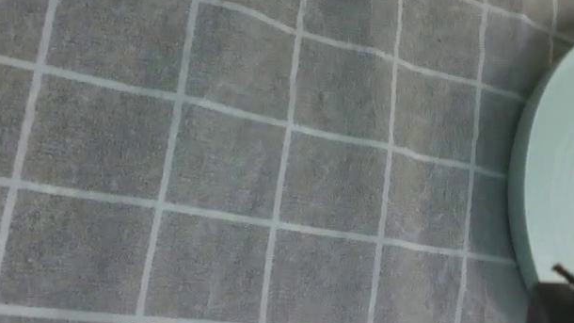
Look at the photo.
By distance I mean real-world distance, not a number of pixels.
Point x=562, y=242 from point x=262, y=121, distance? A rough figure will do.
169mm
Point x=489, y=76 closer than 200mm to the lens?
no
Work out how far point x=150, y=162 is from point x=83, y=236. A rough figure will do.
34mm
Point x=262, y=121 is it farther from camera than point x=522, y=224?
no
